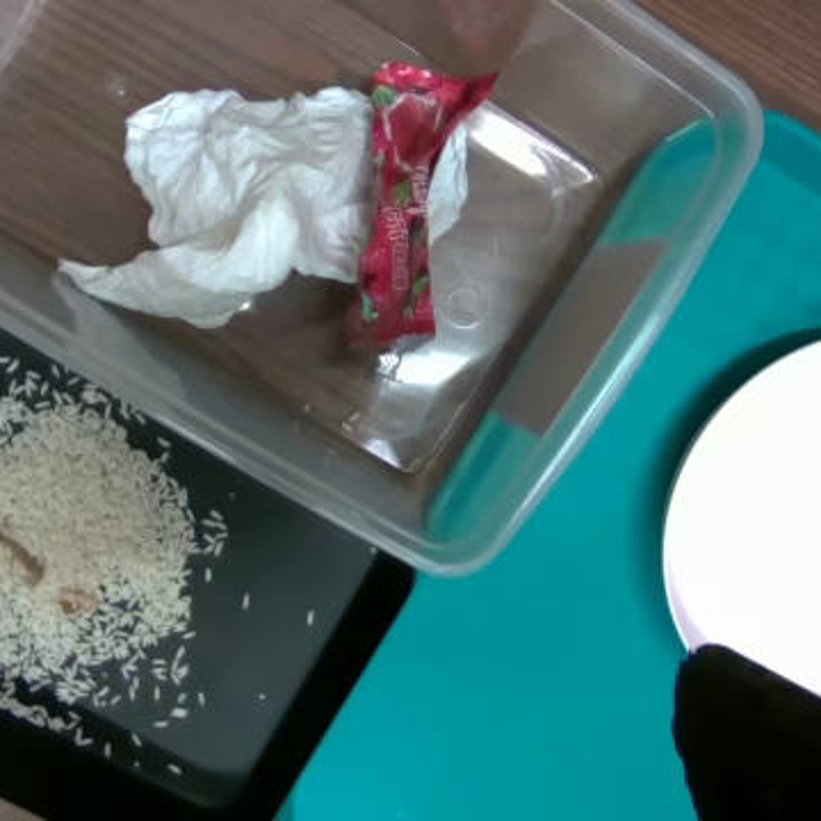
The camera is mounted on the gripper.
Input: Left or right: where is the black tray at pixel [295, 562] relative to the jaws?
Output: left
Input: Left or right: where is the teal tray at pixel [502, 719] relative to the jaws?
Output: right
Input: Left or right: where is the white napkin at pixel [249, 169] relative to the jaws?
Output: left
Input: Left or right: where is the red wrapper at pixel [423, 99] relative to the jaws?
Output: right
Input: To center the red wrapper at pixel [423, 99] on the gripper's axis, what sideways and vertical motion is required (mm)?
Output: right: 39 mm / up: 55 mm
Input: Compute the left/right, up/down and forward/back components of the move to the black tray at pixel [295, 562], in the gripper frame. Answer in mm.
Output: left: 15 mm / down: 140 mm / forward: 206 mm
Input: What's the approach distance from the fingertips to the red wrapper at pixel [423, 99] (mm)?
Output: approx. 254 mm
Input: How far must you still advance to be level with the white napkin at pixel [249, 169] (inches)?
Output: approx. 8.7 in
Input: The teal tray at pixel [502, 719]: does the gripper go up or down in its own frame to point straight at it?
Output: down
